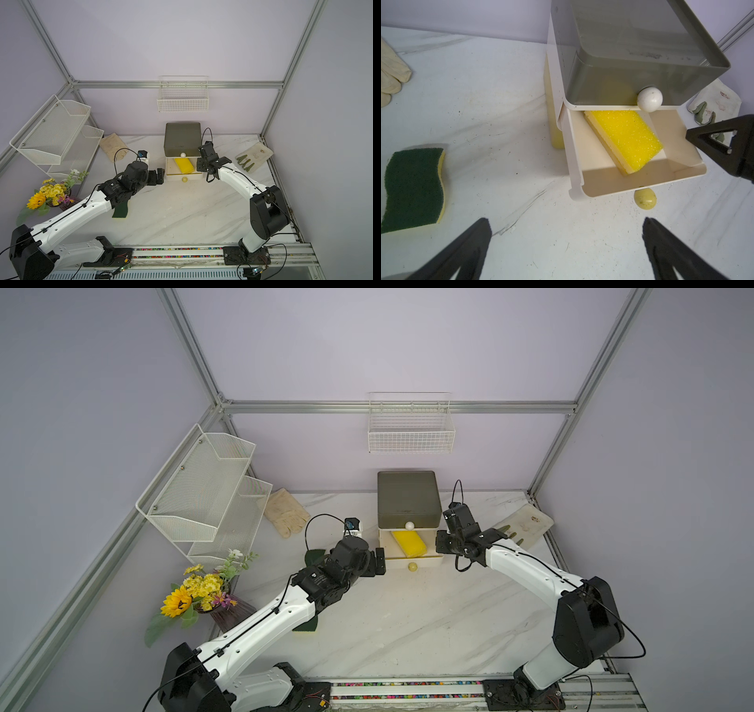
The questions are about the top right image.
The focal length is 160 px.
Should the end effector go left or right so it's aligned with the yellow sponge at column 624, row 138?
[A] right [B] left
[A] right
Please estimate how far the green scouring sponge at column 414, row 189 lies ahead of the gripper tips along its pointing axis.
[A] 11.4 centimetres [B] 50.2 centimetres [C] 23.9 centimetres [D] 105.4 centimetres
[A] 11.4 centimetres
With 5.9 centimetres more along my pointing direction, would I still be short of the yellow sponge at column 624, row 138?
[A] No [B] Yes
[B] Yes
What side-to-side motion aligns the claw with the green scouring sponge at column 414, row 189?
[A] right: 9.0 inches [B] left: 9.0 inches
[B] left: 9.0 inches
